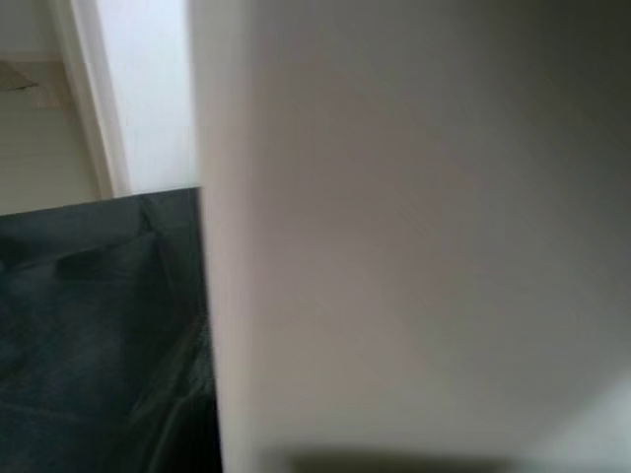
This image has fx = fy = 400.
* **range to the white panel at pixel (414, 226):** 0.031 m
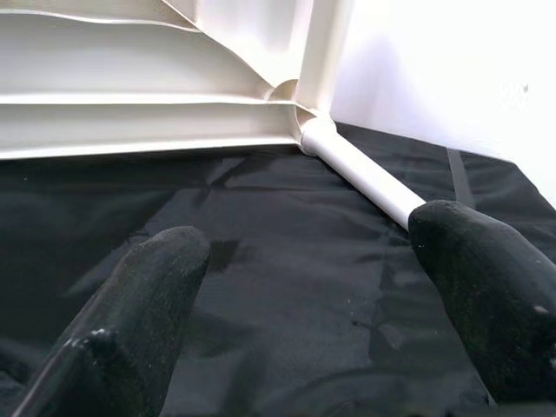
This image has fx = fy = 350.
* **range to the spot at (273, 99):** 0.433 m
